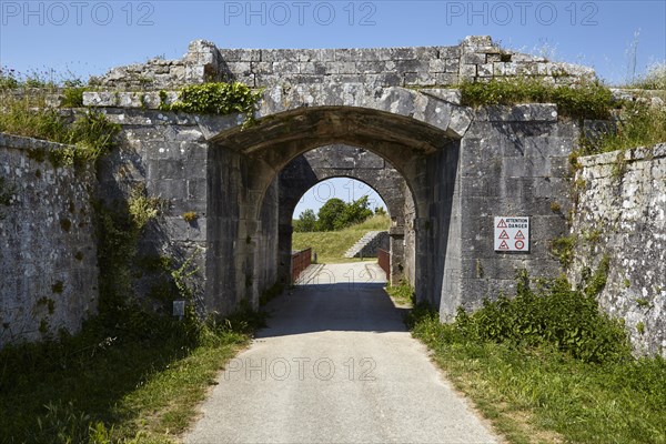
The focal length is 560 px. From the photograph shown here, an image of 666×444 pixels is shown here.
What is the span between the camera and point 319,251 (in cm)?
3738

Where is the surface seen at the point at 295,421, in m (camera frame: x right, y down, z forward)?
(-0.35, 1.88, 5.32)

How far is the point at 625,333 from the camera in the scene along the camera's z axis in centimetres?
681

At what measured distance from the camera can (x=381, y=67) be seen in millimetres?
9594

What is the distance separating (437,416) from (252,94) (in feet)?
17.5

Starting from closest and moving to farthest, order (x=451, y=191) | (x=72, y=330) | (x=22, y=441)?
(x=22, y=441) < (x=72, y=330) < (x=451, y=191)

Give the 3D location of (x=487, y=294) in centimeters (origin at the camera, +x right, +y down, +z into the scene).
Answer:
(230, 108, 838)

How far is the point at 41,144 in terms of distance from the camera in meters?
6.85

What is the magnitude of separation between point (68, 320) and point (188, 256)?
1.94 meters

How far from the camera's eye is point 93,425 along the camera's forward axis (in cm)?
486

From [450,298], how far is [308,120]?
3716mm

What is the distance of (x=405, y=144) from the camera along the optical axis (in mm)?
11648

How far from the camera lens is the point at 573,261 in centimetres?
815

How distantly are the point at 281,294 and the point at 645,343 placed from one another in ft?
36.3

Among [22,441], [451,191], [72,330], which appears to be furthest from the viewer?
[451,191]

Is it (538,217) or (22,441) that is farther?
(538,217)

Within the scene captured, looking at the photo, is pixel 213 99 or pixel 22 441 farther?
pixel 213 99

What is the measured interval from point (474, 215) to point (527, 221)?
0.77 metres

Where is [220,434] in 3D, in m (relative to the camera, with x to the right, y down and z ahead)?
(-0.99, 1.87, 4.95)

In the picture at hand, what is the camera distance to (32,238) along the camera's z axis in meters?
6.54

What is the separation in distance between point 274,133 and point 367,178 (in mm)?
9372

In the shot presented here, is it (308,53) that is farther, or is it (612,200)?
(308,53)

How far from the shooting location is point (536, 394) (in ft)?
18.6
